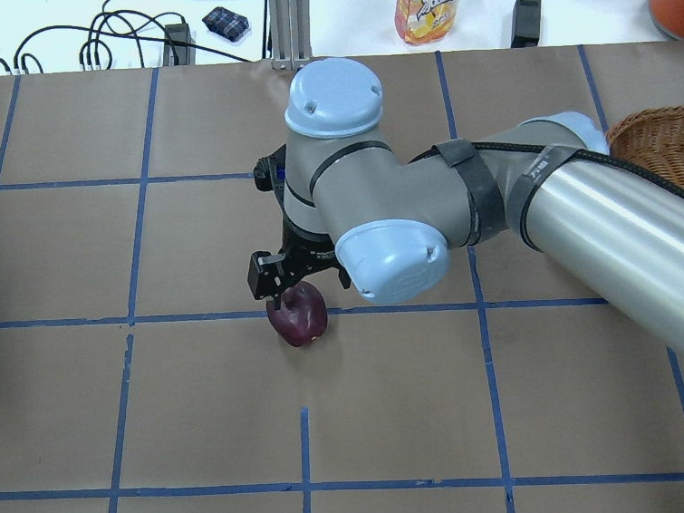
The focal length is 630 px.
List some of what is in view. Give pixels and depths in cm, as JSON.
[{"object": "dark blue pouch", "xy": [227, 24], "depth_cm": 120.9}, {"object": "black power adapter", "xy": [179, 46], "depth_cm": 117.2}, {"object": "orange snack bag", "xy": [418, 19], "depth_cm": 114.4}]
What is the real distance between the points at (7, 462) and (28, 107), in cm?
60.5
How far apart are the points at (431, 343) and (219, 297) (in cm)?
30.2
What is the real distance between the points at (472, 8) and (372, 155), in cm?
91.7
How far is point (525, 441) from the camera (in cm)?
79.6
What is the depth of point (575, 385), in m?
0.823
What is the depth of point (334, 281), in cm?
90.1
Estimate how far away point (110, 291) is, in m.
0.913
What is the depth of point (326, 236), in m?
0.628
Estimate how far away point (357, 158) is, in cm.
48.6
